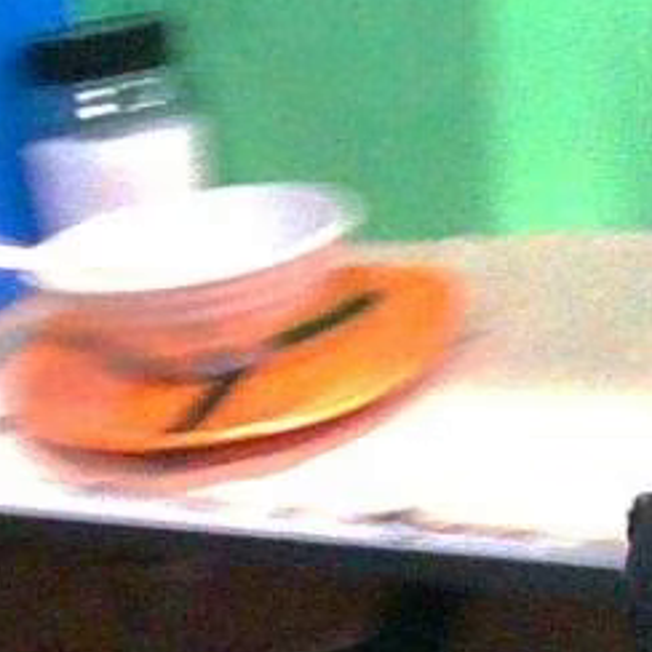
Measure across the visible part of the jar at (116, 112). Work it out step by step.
Real size ≈ 10.2 cm
Edges: (23, 140), (179, 94)
Apparent size = √((179 - 23)² + (140 - 94)²) = 163 px
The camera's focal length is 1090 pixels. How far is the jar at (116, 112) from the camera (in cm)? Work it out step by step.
Distance from the camera = focal length · real size / apparent size = 1090 · 10.2 / 163 = 68.2 cm
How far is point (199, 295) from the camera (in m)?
0.458
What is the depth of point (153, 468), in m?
0.456
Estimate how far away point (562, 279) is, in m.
0.576
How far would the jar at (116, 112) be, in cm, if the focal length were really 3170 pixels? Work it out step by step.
Distance from the camera = focal length · real size / apparent size = 3170 · 10.2 / 163 = 198.4 cm
